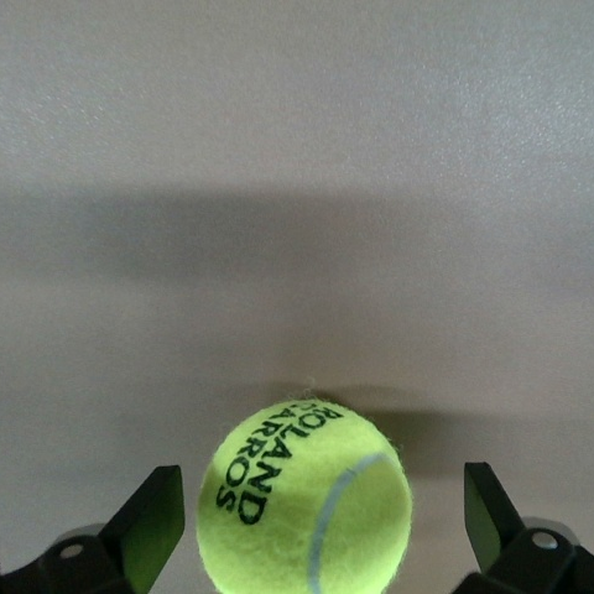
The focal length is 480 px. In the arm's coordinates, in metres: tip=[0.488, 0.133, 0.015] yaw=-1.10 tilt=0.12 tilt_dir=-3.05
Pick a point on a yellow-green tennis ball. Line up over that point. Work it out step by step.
Yellow-green tennis ball: pixel (306, 510)
Going straight down, the gripper lands at: (329, 441)
Gap right in the picture ≈ 0.001 m
Gap up in the picture ≈ 0.019 m (as if seen from straight overhead; perspective puts the point's pixel below the landing spot)
Picture right, in the arm's axes = (cos(yaw), sin(yaw)) = (cos(-1.10), sin(-1.10)) = (0.454, -0.891)
Picture up, in the arm's axes = (-sin(yaw), cos(yaw)) = (0.891, 0.454)
Move = gap right × picture right + gap up × picture up = 0.001 × (0.454, -0.891) + 0.019 × (0.891, 0.454) = (0.017, 0.008) m
Goal = tip + move = (0.488, 0.133) + (0.017, 0.008) = (0.505, 0.141) m
Length of the move = √(0.017² + 0.008²) = 0.019 m
Lined up before moving (within 0.02 m)? 0.019 < 0.02, so yes
